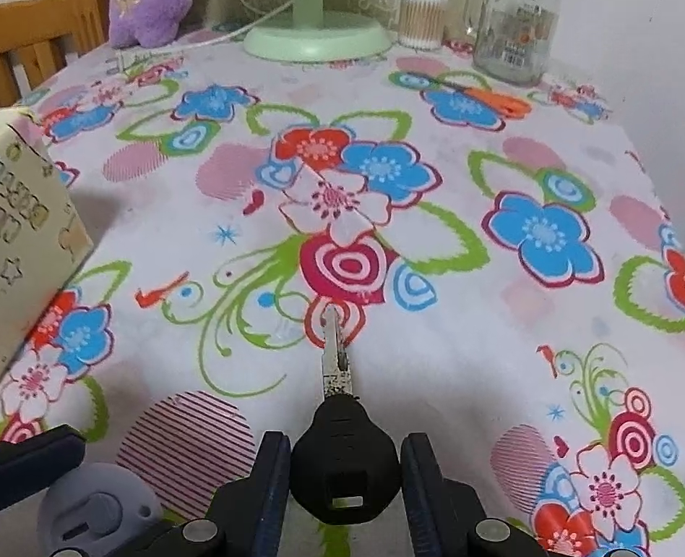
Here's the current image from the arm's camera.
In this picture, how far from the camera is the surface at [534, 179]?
294 mm
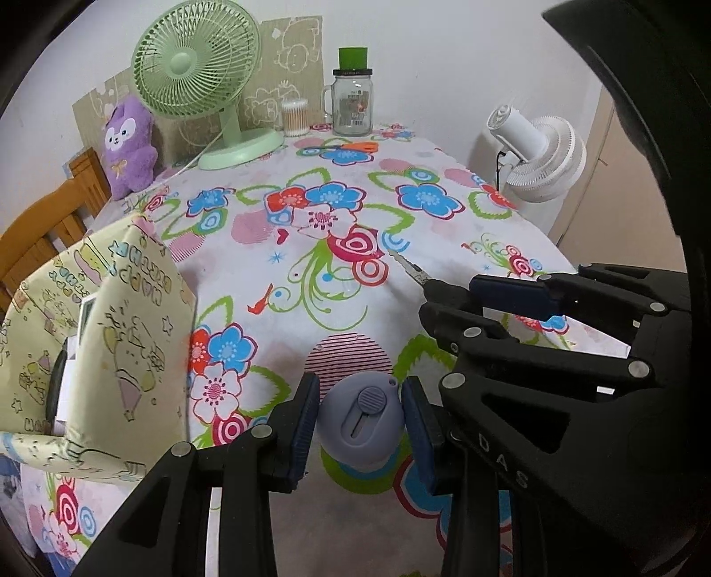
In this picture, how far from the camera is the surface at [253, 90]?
406 mm
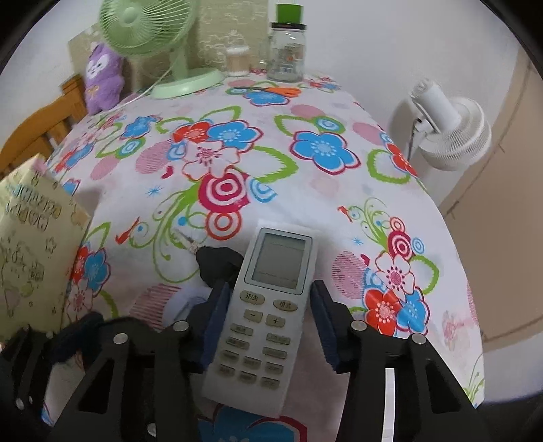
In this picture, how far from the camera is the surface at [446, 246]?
156 mm
